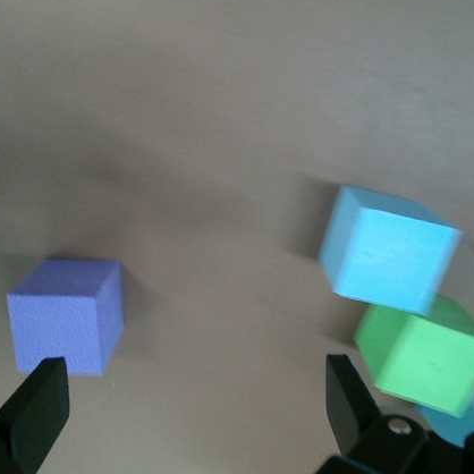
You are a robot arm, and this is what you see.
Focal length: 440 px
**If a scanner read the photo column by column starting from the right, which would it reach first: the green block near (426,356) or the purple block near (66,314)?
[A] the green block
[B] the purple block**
A

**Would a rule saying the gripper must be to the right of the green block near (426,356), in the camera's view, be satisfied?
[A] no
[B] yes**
A

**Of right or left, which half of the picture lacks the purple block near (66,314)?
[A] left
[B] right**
B

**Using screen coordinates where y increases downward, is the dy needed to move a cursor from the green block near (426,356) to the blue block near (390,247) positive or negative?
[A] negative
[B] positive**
A

